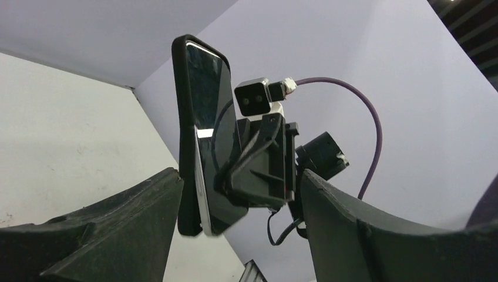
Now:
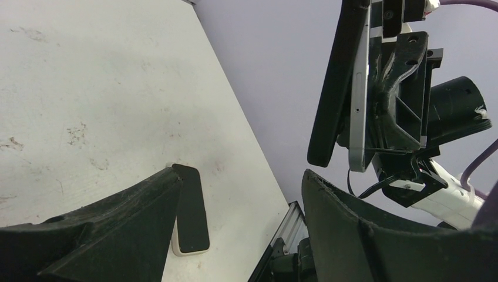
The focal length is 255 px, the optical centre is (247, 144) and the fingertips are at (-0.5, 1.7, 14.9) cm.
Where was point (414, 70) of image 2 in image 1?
[268, 144]
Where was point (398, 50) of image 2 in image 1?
[261, 128]
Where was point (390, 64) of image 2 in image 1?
[253, 141]
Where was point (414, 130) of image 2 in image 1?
[281, 188]
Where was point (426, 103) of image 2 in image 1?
[288, 164]
